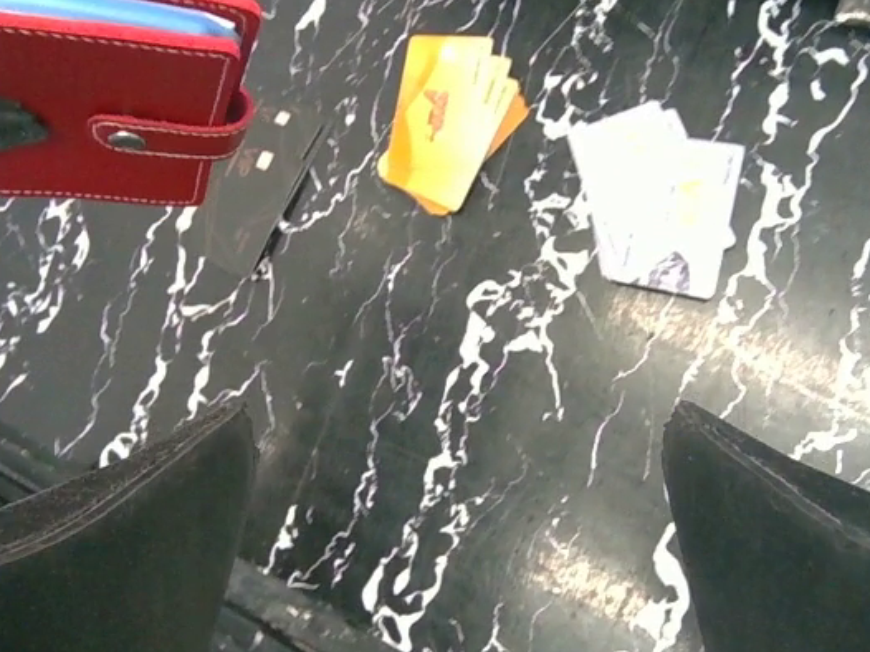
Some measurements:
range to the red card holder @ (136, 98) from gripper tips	12.3 centimetres
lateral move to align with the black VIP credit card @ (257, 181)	13.1 centimetres left
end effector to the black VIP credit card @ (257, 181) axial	29.4 centimetres
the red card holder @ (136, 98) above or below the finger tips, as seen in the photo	above
